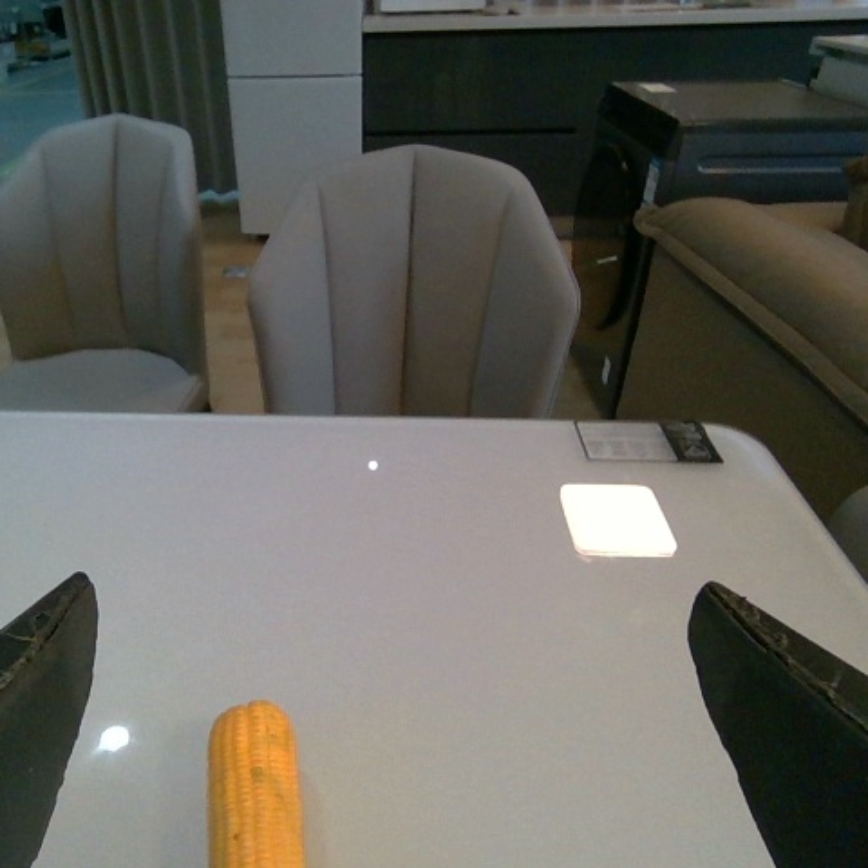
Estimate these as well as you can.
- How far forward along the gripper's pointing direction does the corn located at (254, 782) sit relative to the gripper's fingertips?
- ~16.6 cm
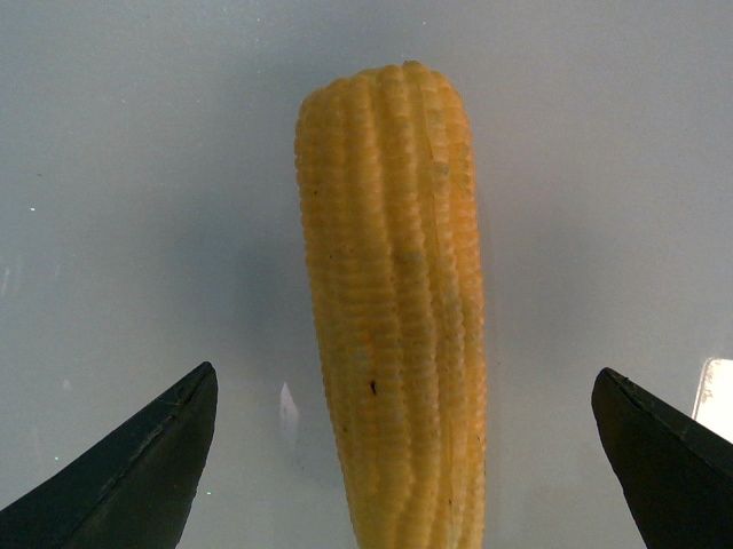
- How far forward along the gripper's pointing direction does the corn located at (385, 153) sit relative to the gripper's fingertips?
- ~3.4 cm
